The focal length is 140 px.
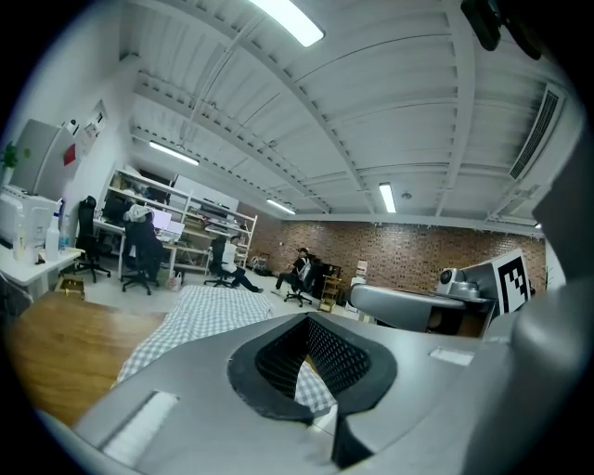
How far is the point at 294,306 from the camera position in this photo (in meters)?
2.780

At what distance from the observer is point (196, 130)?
1.857 meters

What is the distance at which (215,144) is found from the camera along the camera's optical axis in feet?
7.449

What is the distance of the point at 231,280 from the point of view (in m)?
3.282

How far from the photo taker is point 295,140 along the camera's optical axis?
6.500ft

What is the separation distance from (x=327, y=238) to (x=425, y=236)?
2741mm

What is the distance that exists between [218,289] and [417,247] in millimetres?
3882

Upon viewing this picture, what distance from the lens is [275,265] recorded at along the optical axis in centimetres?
555.3

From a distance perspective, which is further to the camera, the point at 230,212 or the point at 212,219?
the point at 230,212

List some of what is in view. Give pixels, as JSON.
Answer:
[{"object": "cloth", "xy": [200, 311]}]

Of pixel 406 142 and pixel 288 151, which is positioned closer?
pixel 406 142

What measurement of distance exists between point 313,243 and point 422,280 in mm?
3306

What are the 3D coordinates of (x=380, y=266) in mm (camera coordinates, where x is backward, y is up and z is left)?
(-3245, -658, -2058)

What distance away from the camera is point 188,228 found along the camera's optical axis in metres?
2.774

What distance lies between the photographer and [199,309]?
414 mm

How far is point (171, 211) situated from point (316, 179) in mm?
3757

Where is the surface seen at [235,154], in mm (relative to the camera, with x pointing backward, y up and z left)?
(-2582, 1881, 1389)

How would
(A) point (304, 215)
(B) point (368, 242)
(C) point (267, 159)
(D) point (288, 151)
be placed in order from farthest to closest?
(A) point (304, 215) > (B) point (368, 242) > (C) point (267, 159) > (D) point (288, 151)
